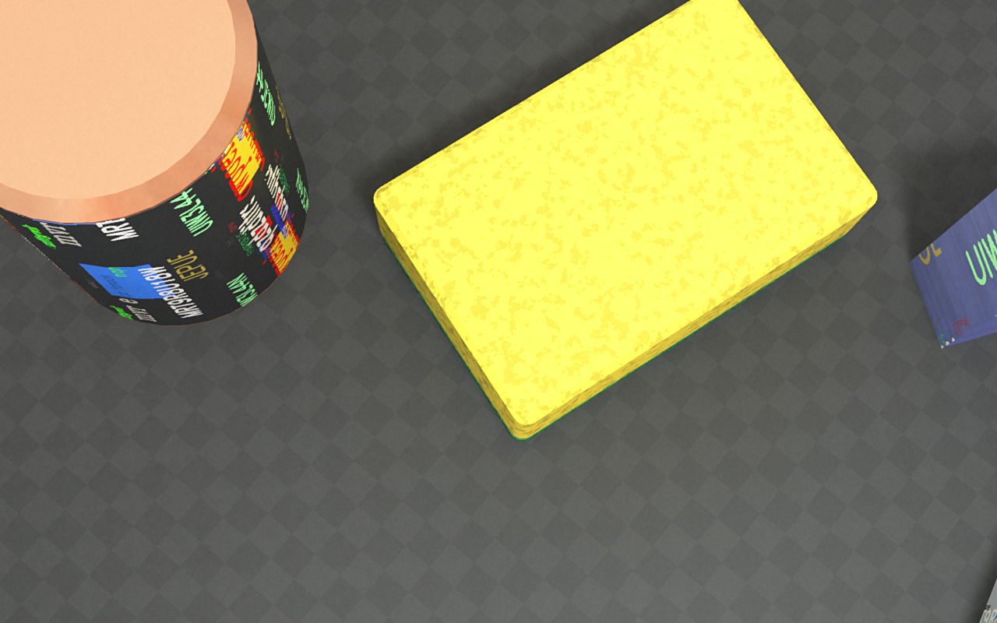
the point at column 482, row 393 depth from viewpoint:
15.7 in
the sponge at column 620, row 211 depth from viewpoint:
14.7 in
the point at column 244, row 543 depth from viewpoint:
15.3 in
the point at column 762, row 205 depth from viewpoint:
14.8 in
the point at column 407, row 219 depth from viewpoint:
14.7 in
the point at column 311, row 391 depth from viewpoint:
15.7 in
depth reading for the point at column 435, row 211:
14.7 in
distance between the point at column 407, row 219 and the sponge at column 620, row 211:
2.2 in
